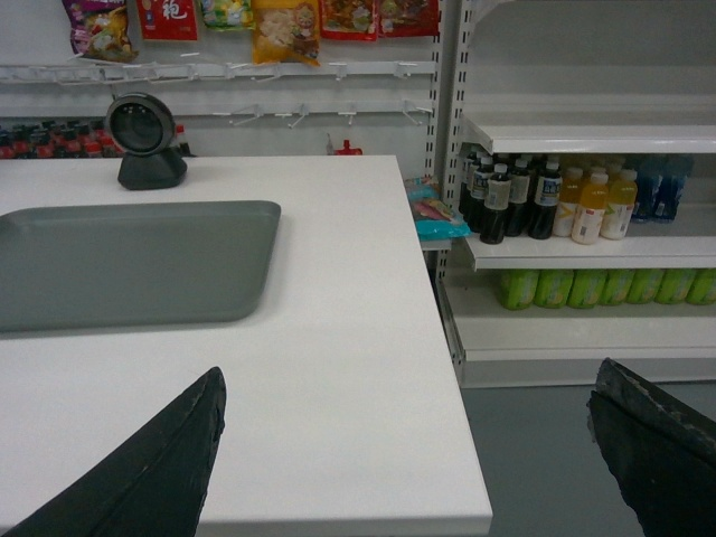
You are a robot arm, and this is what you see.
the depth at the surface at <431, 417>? Its depth is about 30.6 cm.
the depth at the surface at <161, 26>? Its depth is about 115.7 cm.
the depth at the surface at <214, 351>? Its depth is about 36.8 cm.
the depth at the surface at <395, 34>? Its depth is about 119.4 cm.
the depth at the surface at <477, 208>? Its depth is about 125.4 cm.
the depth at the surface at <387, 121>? Its depth is about 134.0 cm.
